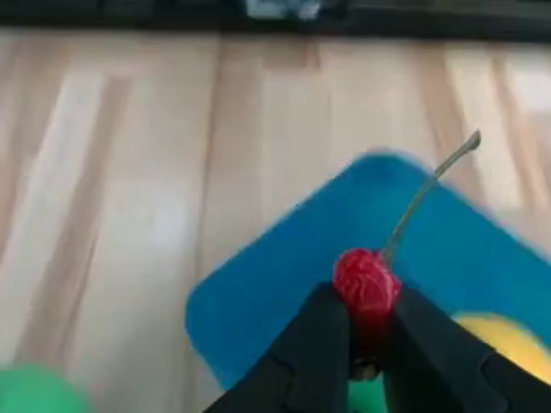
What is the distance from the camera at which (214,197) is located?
0.322 metres

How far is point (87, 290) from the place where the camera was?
286 millimetres

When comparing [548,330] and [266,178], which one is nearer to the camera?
[548,330]

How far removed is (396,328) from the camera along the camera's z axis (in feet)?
0.294

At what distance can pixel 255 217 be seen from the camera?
314 mm

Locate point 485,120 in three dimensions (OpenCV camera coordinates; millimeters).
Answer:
(142, -58, 364)

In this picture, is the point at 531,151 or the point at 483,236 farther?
the point at 531,151

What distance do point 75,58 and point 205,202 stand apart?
15.7 centimetres

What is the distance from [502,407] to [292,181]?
0.272m

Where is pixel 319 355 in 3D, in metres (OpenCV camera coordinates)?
(0.006, 0.020, 0.075)

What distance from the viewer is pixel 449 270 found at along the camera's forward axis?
0.262m

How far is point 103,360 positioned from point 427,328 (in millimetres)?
214

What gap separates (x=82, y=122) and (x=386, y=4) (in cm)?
23.4

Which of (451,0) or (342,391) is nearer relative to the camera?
(342,391)

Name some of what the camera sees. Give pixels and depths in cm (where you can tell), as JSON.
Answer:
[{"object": "yellow banana", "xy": [505, 345]}, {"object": "tiny red cherry", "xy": [365, 282], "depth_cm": 9.8}]

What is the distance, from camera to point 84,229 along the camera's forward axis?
1.011 feet

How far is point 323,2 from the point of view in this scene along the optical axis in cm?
40.1

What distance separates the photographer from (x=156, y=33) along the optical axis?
41.1 centimetres
